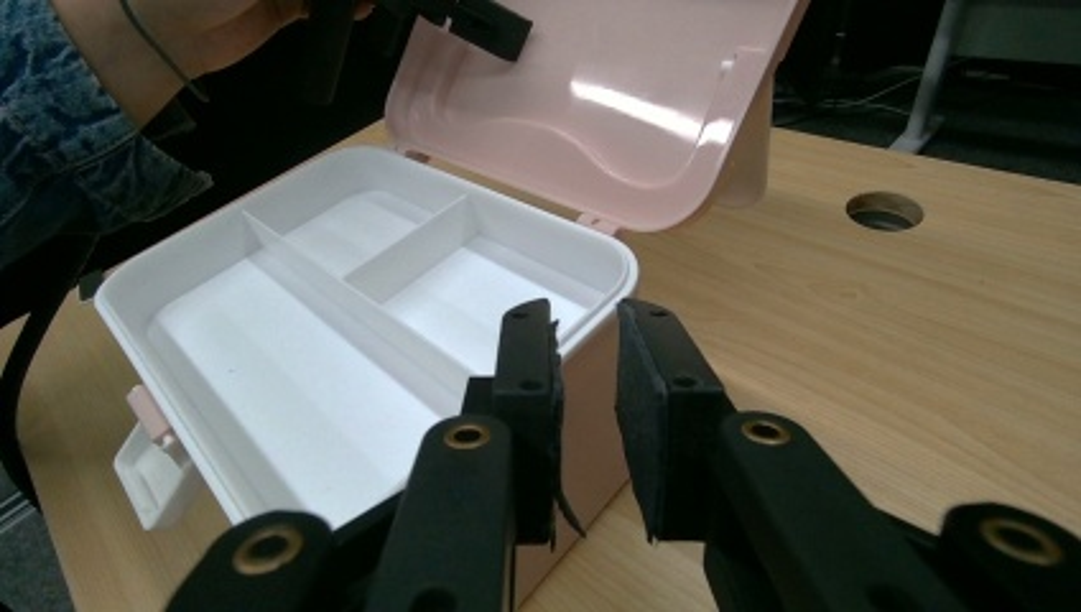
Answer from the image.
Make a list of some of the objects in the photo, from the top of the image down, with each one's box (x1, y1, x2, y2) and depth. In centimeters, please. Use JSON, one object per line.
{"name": "pink plastic storage box", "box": [97, 0, 806, 528], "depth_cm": 24.4}
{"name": "white compartment tray", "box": [97, 148, 637, 525], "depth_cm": 24.5}

